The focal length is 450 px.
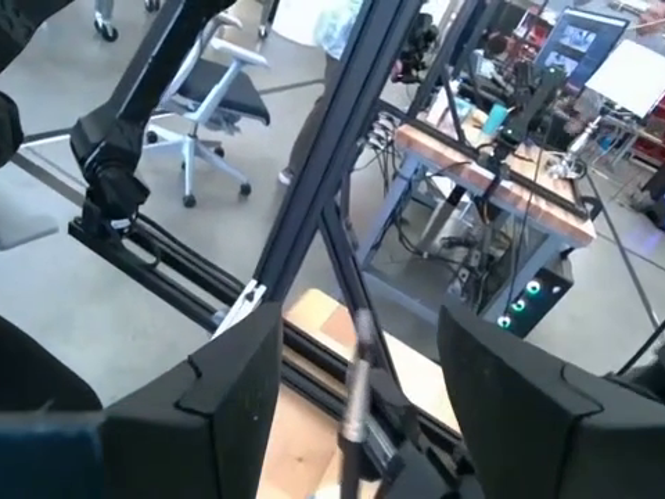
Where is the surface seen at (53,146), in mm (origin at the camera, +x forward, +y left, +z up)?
(2168, 1375, 509)

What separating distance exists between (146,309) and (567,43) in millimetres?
2620

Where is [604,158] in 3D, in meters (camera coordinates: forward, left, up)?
(5.706, -3.442, 1.149)

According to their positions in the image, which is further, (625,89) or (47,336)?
(625,89)

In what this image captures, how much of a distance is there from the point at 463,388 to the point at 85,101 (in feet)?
10.053

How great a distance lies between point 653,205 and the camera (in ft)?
17.299

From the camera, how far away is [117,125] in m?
0.514

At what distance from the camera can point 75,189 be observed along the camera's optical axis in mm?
1977

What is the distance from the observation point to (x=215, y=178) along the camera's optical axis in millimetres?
2462

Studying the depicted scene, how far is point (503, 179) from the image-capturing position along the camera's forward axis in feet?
5.190

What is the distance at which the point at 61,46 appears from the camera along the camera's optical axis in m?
3.108

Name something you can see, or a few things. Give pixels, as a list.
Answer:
- slender brush (353,374)

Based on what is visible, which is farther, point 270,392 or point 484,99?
point 484,99

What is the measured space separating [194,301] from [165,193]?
1.786 m

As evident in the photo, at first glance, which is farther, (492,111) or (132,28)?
(132,28)

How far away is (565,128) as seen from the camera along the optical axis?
1.984m

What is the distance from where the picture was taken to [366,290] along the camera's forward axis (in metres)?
0.453

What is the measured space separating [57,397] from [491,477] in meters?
0.698
